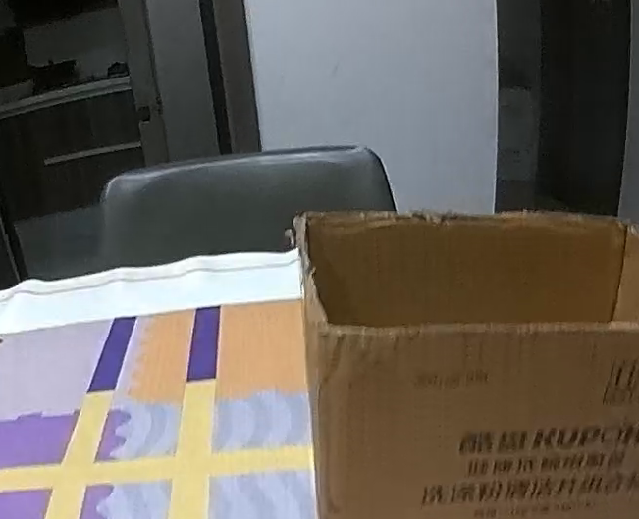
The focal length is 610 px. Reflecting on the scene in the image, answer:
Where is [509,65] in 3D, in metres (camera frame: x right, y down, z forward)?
(1.169, -1.256, 3.495)

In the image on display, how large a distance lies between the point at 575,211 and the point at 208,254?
298.2 cm

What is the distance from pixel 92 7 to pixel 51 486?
355.5 centimetres

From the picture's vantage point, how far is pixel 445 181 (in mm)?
1545

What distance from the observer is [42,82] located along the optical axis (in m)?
3.359

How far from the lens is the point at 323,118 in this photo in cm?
144.8

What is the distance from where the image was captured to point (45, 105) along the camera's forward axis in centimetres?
314.2

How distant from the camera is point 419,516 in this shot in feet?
0.950

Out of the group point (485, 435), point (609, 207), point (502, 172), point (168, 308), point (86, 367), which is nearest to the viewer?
point (485, 435)

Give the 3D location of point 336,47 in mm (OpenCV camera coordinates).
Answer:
(51, -513, 1386)

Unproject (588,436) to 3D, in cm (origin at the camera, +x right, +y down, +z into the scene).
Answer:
(13.6, 7.9, 27.2)

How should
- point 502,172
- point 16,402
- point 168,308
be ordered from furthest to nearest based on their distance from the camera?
point 502,172 > point 168,308 > point 16,402

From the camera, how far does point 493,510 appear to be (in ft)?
0.956

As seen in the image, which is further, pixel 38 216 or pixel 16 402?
pixel 38 216

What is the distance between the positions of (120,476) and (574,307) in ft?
1.124

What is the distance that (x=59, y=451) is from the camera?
40.6cm

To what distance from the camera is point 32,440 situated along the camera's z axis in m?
0.421

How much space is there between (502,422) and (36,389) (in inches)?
16.02

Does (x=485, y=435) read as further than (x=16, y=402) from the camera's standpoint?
No

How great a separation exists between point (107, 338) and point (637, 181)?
8.749 ft

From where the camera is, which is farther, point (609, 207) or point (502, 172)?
point (502, 172)

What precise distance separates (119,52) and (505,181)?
2421 millimetres

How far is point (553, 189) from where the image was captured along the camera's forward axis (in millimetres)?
3508
